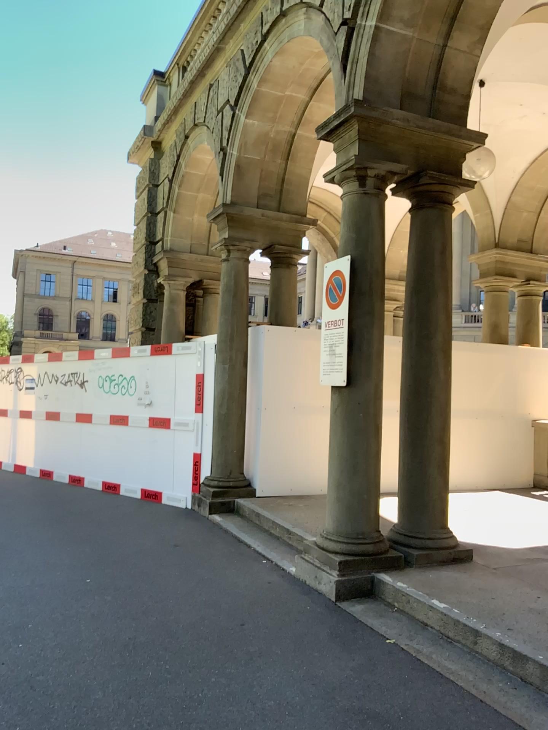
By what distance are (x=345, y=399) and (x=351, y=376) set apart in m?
0.18

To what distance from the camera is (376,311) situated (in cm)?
475

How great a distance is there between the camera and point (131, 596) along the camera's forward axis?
14.5 feet

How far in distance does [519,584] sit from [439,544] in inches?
29.0

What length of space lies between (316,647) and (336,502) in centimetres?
136

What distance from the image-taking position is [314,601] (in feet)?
14.2

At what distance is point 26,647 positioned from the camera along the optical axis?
3.55 meters

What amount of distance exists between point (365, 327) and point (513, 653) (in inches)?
94.7

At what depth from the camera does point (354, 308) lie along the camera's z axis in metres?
4.77

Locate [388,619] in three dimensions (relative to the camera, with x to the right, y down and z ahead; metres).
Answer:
(0.75, 1.69, 4.03)

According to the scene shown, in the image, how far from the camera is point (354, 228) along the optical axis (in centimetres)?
489

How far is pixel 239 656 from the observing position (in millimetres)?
3477

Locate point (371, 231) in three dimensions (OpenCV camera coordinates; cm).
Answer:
(75, -103, 476)

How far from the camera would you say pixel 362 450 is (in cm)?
472

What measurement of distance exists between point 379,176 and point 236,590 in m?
3.37

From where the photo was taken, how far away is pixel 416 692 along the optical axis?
10.2 feet

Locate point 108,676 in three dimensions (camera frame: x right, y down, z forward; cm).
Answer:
(-88, 165, 322)
